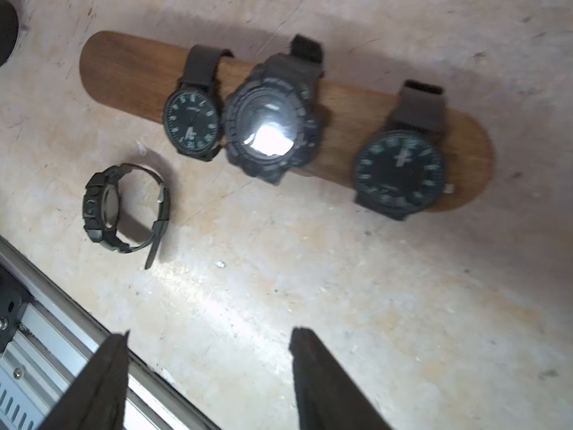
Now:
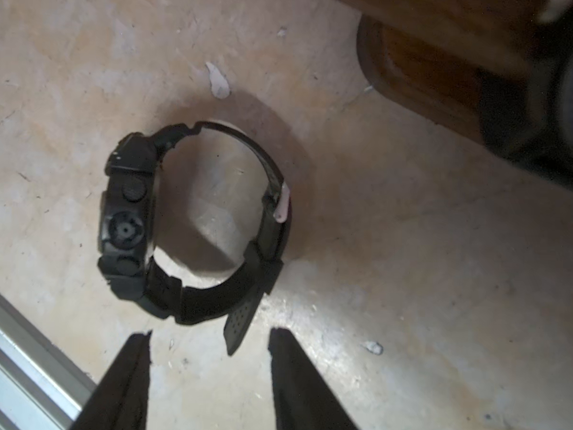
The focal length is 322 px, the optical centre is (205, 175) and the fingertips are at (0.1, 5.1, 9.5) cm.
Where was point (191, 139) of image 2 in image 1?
[129, 175]
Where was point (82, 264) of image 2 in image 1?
[86, 250]
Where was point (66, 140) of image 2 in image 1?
[78, 187]
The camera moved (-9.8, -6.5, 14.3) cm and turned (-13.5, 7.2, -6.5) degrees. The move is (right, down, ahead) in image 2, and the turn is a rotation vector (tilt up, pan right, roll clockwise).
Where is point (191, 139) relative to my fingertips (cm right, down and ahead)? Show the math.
In image 1: (129, 175)
Lens distortion: small
Corrected for the turn = (129, 175) rotated by (13.5, -7.2, 6.5) degrees = (86, 84)
Disparity in x = 86 - 191 = -105 px
Pixels from centre = 86 - 205 = -119 px
Depth = (focal length · move right - pixels from centre · move ahead) / disparity = (322 · (-9.8) - (-119) · 14.3) / (-105) = (-3155.6 - (-1701.7)) / (-105) = -1453.9 / (-105) = 13.8 cm
Right of the camera ≈ -0.6 cm
Down from the camera ≈ -1.4 cm
From the fingertips = (right, down, depth) - fingertips = (-0.6, -1.4, 13.8) - (0.1, 5.1, 9.5) = (-0.7, -6.5, 4.3) cm
Would closing now pinch that exact spot? no
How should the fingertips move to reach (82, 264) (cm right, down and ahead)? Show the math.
In image 1: (86, 250)
Lens distortion: small
Corrected for the turn = (86, 250) rotated by (13.5, -7.2, 6.5) degrees = (37, 158)
Disparity in y = 158 - 264 = -106 px
Pixels from centre = 158 - 175 = -17 px
Depth = (focal length · move down - pixels from centre · move ahead) / disparity = (322 · (-6.5) - (-17) · 14.3) / (-106) = (-2093 - (-243.1)) / (-106) = -1849.9 / (-106) = 17.5 cm
Right of the camera ≈ -6.7 cm
Down from the camera ≈ 4.5 cm
From the fingertips = (right, down, depth) - fingertips = (-6.7, 4.5, 17.5) - (0.1, 5.1, 9.5) = (-6.8, -0.6, 8.0) cm
Would closing now pinch that exact spot? no
